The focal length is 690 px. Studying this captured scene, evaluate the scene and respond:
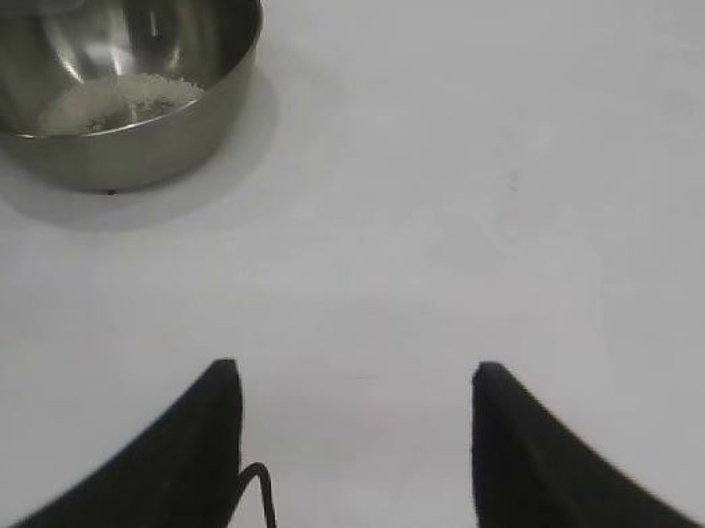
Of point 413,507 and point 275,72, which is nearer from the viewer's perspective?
point 413,507

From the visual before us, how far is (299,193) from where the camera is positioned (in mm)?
463

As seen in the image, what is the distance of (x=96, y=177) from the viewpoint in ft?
1.414

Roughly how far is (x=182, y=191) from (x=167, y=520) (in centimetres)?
40.2

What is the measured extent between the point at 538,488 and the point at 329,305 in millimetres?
321

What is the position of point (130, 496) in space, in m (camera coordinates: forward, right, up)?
(0.080, -0.025, -0.026)

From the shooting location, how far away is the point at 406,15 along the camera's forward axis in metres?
0.592

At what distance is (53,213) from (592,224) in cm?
34.8

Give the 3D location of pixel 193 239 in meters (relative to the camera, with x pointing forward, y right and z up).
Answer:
(0.439, -0.101, 0.016)

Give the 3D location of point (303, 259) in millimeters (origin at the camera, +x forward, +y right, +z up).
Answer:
(428, -30, 3)

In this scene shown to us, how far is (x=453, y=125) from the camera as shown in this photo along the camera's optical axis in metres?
0.502

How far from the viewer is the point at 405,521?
1.083ft

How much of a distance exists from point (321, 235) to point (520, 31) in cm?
27.4

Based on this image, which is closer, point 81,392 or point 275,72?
point 81,392

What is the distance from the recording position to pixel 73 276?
0.422 metres

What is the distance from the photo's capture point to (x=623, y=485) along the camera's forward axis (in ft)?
0.276

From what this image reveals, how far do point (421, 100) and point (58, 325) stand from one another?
296mm

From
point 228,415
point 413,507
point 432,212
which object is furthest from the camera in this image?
point 432,212

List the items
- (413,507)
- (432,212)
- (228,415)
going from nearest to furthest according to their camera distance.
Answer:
(228,415)
(413,507)
(432,212)

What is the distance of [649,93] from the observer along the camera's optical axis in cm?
51.9

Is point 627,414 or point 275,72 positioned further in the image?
point 275,72

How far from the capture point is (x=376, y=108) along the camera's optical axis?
515 mm

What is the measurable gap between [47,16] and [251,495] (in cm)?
37.7
